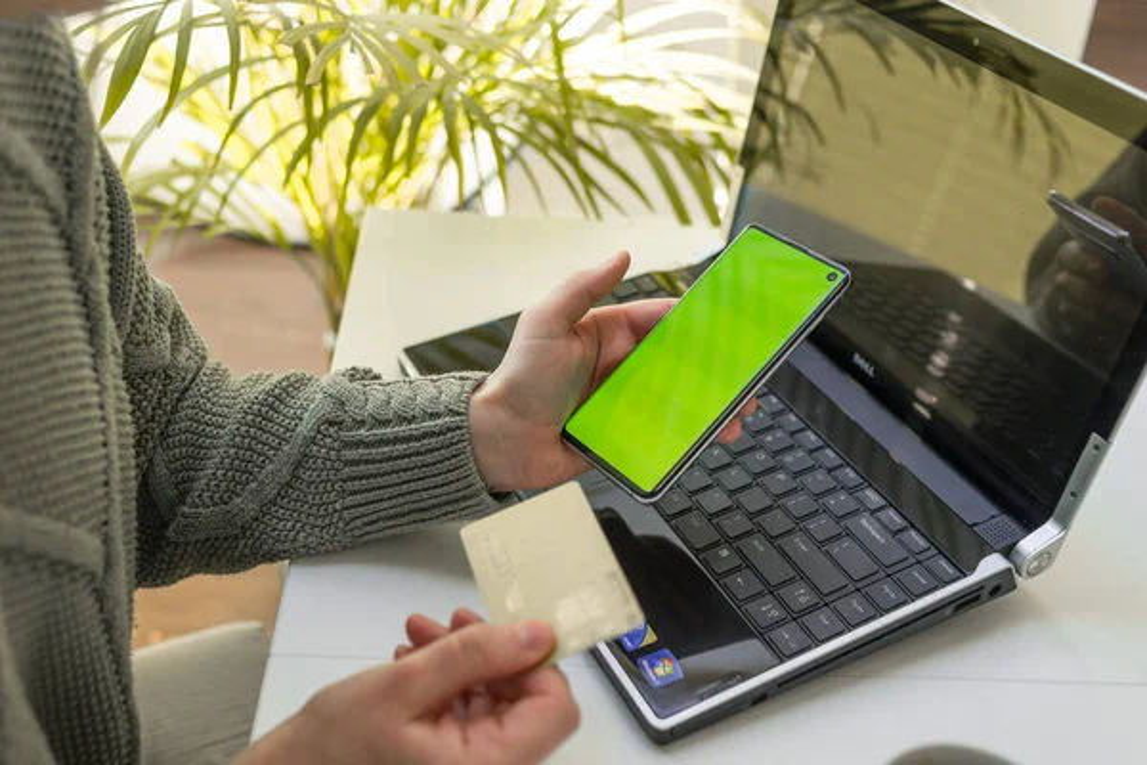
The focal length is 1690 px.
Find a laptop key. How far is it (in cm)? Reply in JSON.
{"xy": [876, 540], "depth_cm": 80.8}
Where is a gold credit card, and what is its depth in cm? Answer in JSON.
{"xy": [553, 570], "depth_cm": 72.3}
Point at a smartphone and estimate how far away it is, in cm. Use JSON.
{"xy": [704, 360], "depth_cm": 82.2}
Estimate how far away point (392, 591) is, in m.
0.807
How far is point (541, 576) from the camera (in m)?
0.722
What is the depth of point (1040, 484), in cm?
80.3
